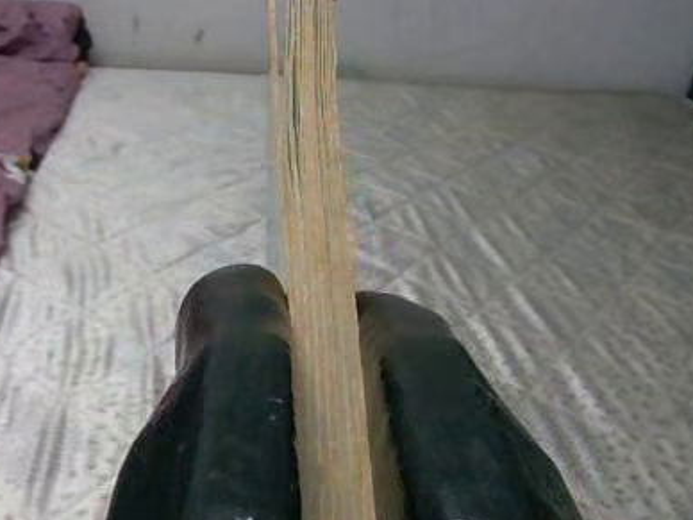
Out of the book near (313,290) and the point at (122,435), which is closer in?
The book near (313,290).
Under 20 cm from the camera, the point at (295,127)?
Yes.
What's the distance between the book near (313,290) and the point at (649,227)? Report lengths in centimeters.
103.9 cm.
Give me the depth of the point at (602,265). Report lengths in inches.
36.4 in.
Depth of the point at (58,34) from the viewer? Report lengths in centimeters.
119.3 cm.
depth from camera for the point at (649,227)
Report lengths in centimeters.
104.2 cm.
